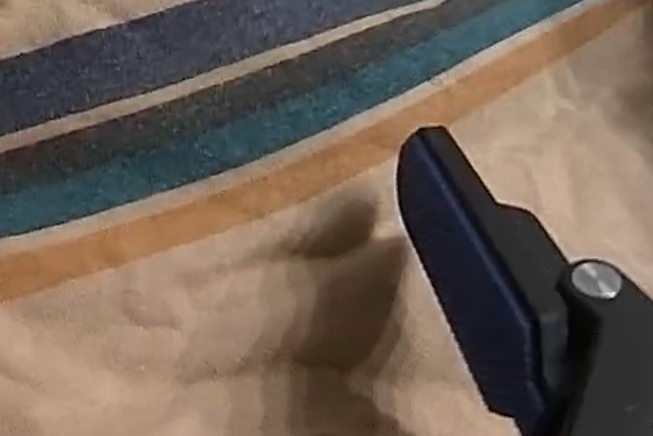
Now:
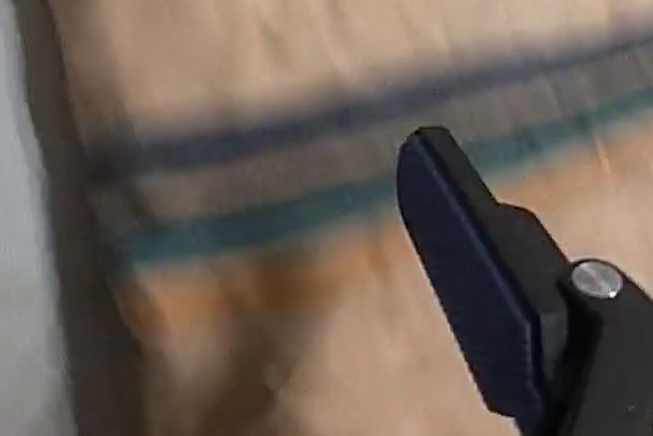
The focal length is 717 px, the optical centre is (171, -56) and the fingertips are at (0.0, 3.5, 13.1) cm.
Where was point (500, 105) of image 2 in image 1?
[302, 30]
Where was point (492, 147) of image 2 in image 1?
[300, 75]
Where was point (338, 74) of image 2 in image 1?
[68, 15]
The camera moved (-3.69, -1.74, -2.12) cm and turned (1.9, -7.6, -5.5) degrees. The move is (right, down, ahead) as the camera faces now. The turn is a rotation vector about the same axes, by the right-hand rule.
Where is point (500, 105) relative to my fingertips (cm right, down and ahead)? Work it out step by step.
Same point in image 1: (302, 30)
Lens distortion: too large to triangulate
Estimated depth ≈ 17.3 cm
Right of the camera ≈ 8.7 cm
Down from the camera ≈ 4.3 cm
From the fingertips = (right, down, depth) - fingertips = (8.7, 4.3, 17.3) - (0.0, 3.5, 13.1) = (8.7, 0.8, 4.2) cm
Between the fingers? no
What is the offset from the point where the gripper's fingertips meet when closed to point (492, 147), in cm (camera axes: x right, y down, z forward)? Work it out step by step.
Same point in image 1: (300, 75)
Lens distortion: too large to triangulate
Estimated depth ≈ 16.5 cm
Right of the camera ≈ 8.2 cm
Down from the camera ≈ 5.2 cm
From the fingertips = (right, down, depth) - fingertips = (8.2, 5.2, 16.5) - (0.0, 3.5, 13.1) = (8.2, 1.7, 3.4) cm
Between the fingers? no
